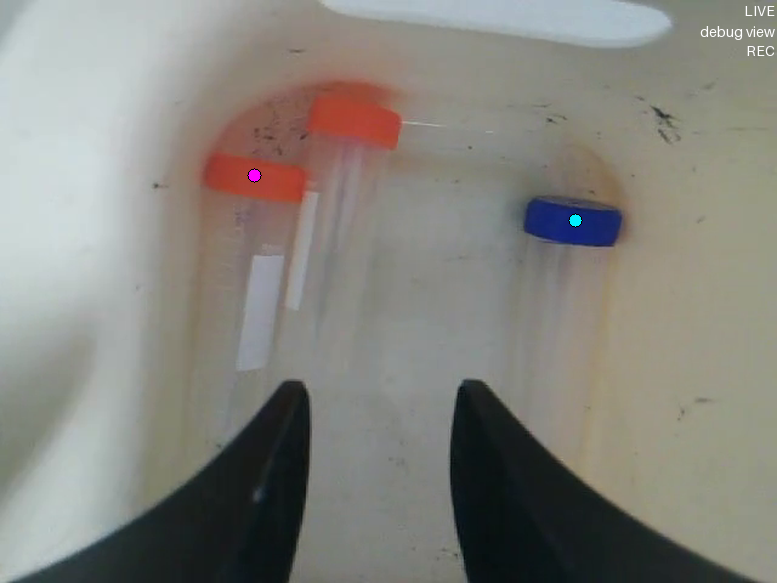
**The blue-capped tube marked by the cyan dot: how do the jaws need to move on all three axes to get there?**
7.0cm right, 1.1cm up, 10.7cm forward

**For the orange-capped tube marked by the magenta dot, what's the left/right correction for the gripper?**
4.5cm left

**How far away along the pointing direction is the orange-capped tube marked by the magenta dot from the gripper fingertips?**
11.1cm

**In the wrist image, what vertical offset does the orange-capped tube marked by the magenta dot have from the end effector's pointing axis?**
2.7cm up

